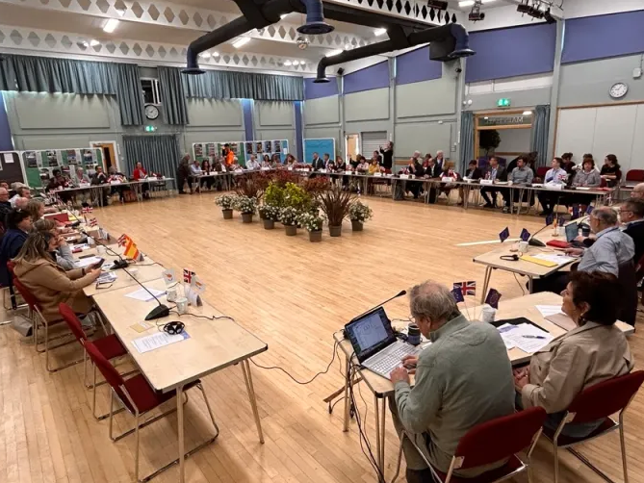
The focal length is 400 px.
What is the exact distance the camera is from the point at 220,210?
10356 mm

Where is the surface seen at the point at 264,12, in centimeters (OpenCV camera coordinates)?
(-109, -433, 736)

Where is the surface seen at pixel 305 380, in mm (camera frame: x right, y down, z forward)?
(-128, 1094, 3175)

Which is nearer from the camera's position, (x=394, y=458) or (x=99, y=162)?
(x=394, y=458)

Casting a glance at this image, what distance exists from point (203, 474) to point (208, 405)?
40 centimetres

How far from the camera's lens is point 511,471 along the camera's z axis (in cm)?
175

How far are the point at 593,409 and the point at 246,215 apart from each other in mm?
7774

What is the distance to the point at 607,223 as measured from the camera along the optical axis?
3225 millimetres

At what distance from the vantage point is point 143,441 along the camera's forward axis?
2.66 meters

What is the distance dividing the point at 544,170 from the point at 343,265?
267 inches

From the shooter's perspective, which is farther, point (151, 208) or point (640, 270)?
point (151, 208)

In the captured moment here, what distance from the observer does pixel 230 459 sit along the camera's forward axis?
2.46m

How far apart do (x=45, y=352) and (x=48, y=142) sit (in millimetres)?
11320

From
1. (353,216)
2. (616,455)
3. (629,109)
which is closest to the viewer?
(616,455)

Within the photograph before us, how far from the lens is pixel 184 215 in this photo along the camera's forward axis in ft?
33.6

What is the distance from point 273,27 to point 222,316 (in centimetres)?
1082

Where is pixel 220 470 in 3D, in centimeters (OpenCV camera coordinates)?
(-59, 134, 238)

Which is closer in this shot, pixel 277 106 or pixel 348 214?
pixel 348 214

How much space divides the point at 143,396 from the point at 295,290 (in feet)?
8.96

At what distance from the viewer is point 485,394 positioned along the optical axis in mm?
1579

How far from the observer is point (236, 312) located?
14.4 ft

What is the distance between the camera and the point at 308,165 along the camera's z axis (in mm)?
15532

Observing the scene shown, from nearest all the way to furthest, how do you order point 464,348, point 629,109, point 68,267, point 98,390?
1. point 464,348
2. point 98,390
3. point 68,267
4. point 629,109
